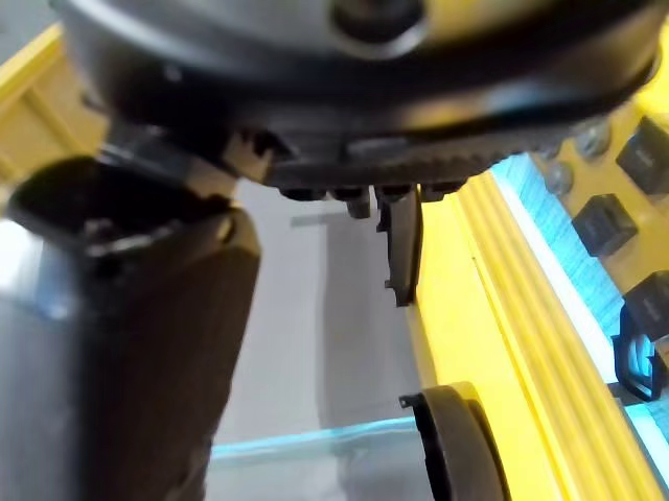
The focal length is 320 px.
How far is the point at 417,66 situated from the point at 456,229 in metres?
0.21

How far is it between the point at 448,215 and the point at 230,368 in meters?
0.22

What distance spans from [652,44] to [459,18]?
0.105 feet

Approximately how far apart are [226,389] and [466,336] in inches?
9.39

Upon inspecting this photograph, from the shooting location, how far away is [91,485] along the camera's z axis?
1.87 inches

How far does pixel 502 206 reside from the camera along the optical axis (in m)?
0.23

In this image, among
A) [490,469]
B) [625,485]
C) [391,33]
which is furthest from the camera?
[490,469]

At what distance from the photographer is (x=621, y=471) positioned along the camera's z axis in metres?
0.14

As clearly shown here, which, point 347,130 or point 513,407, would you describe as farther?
point 513,407

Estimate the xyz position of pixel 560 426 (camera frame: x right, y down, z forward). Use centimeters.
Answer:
(11.0, 8.5, 15.8)

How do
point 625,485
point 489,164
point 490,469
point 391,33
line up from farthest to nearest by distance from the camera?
1. point 490,469
2. point 625,485
3. point 489,164
4. point 391,33

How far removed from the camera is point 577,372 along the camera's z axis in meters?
0.17

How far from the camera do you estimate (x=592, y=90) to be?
50mm

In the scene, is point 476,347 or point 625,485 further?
point 476,347

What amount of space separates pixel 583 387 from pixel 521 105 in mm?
179

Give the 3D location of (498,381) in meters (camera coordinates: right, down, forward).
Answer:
(0.102, 0.081, 0.206)

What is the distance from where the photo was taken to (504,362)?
19.3 centimetres

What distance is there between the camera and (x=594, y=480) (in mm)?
145

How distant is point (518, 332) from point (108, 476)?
0.643 ft

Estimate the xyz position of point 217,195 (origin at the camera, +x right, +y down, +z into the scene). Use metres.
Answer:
(-0.024, -0.012, 0.063)

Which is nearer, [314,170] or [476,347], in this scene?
[314,170]

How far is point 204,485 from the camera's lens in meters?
0.09

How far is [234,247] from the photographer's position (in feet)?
0.21
